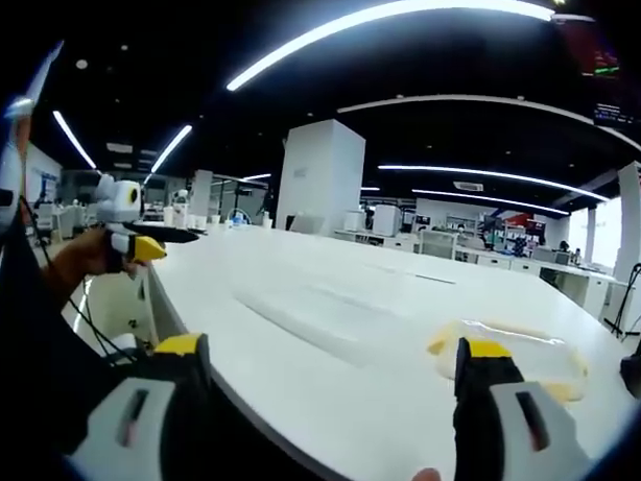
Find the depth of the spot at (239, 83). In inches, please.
89 in.
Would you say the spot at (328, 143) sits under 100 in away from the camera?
No.
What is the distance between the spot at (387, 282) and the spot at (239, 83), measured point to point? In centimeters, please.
308 cm.
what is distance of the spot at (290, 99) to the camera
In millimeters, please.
2983 mm.
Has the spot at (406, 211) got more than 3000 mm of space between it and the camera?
Yes.
